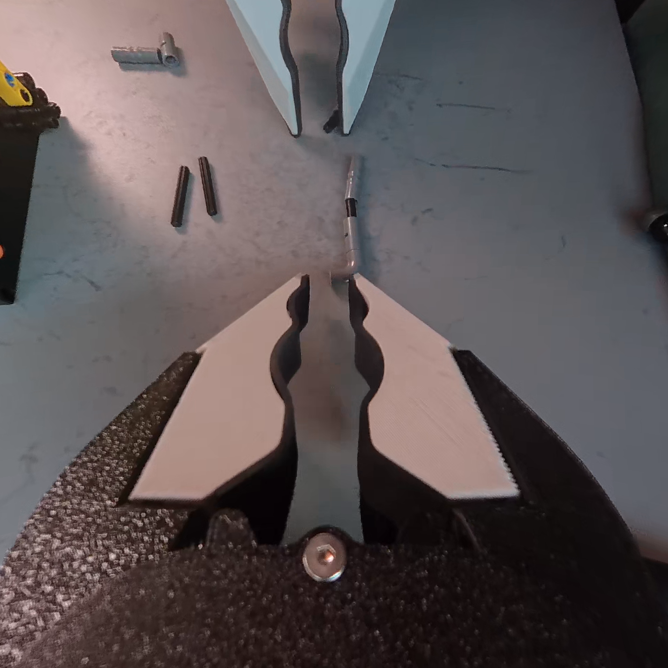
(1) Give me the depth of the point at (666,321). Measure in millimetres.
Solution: ~162 mm
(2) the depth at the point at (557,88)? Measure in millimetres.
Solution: ~192 mm
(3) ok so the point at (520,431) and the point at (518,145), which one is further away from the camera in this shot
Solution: the point at (518,145)
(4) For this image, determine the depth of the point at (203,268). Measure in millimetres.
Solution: ~168 mm
